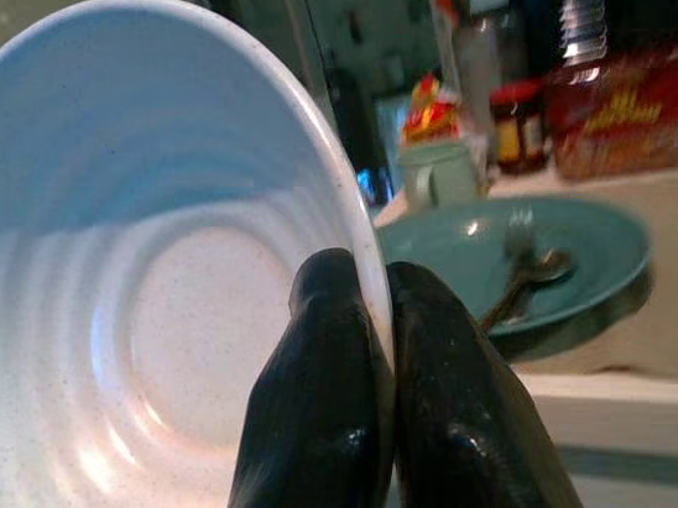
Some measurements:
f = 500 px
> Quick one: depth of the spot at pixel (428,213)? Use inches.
That's 19.7 in.
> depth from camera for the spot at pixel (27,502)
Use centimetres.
Maybe 14.4 cm.
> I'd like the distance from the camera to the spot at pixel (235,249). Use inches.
Somewhere near 5.4 in.
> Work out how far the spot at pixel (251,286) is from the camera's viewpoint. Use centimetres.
I'd say 13.4 cm.
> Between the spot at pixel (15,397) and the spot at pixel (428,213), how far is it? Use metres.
Roughly 0.403 m in a straight line.
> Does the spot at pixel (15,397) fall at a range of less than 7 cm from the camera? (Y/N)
N
